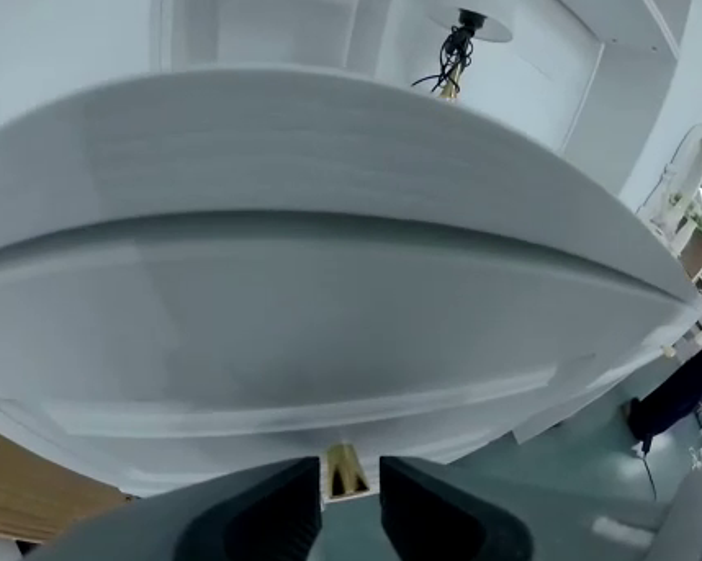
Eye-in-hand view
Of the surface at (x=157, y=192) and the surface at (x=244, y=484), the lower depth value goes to the surface at (x=157, y=192).
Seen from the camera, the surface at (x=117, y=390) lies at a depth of 0.05 m.
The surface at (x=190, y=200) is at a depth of 0.03 m.
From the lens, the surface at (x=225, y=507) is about 0.04 m away.
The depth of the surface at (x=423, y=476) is 0.06 m.
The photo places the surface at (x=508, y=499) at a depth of 0.04 m.
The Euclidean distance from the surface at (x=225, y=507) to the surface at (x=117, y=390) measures 0.05 m.
